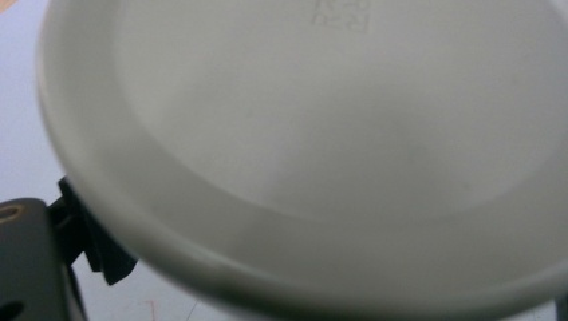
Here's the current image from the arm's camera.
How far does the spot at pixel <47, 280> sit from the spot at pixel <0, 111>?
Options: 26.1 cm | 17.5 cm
26.1 cm
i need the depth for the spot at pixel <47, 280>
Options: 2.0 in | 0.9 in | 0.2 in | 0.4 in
2.0 in
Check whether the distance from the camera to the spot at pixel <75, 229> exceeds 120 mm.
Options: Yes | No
No
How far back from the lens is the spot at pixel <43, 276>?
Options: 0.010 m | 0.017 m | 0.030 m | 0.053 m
0.053 m
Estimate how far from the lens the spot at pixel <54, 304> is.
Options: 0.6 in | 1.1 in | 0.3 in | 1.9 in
1.9 in
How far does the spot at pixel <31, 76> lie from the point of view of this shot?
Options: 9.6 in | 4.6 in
9.6 in
